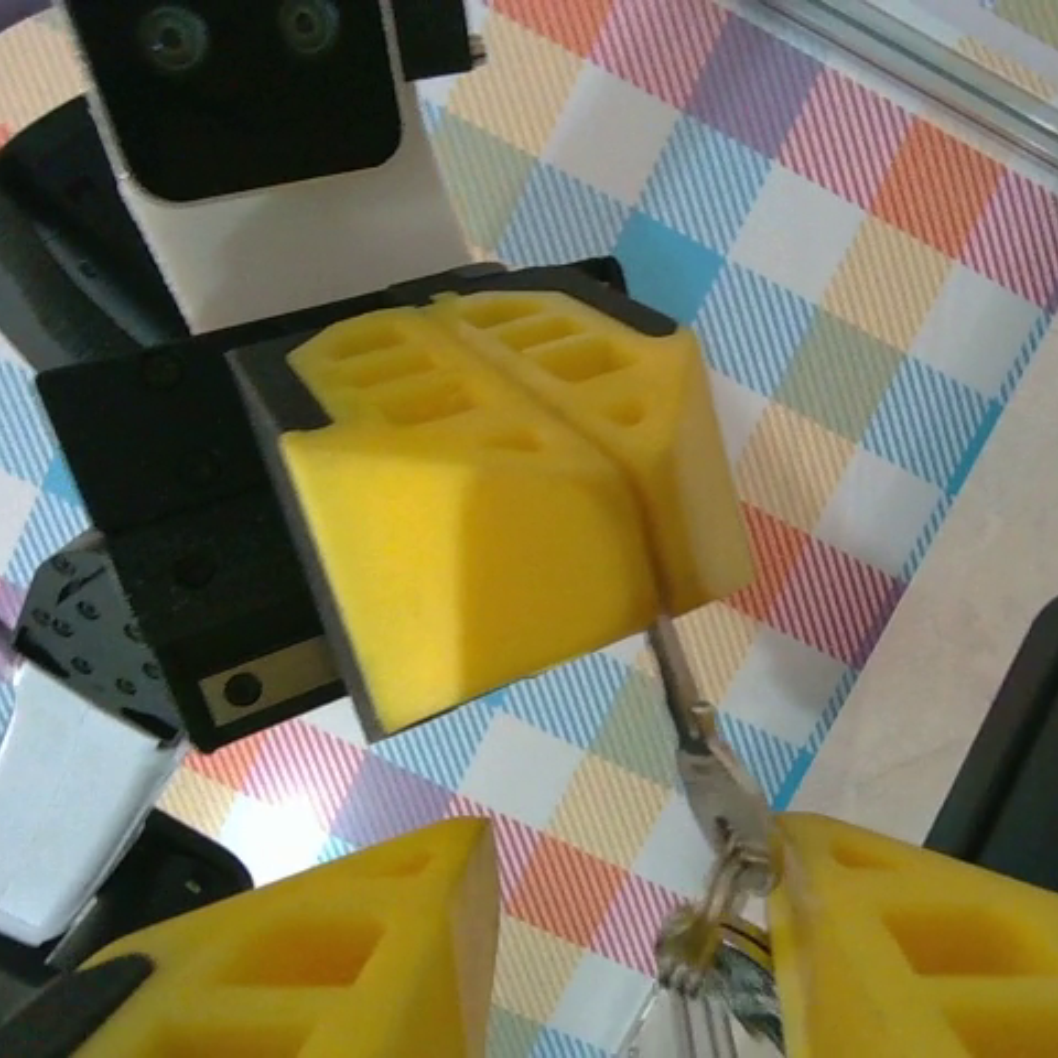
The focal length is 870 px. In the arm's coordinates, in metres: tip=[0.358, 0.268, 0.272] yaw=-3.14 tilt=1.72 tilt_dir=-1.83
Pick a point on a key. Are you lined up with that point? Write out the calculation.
Key: at (668, 653)
Going straight down, the gripper lands at: (629, 858)
Offset right in the image ≈ 0.023 m
Offset up in the image ≈ -0.007 m, after correcting for the viewing angle (in raw pixels, the point is above the landing spot)
Image right, in the arm's axes = (cos(yaw), sin(yaw)) = (cos(-3.14), sin(-3.14)) = (-1.000, -0.002)
Image up, in the arm's axes = (-sin(yaw), cos(yaw)) = (0.002, -1.000)
Move = offset right × image right + offset up × image up = 0.023 × (-1.000, -0.002) + (-0.007) × (0.002, -1.000) = (-0.023, 0.007) m
Goal = tip + move = (0.358, 0.268) + (-0.023, 0.007) = (0.335, 0.275) m
Distance to move = √((-0.023)² + 0.007²) = 0.024 m
Lined up (within 0.02 m)? 0.024 ≥ 0.02, so no
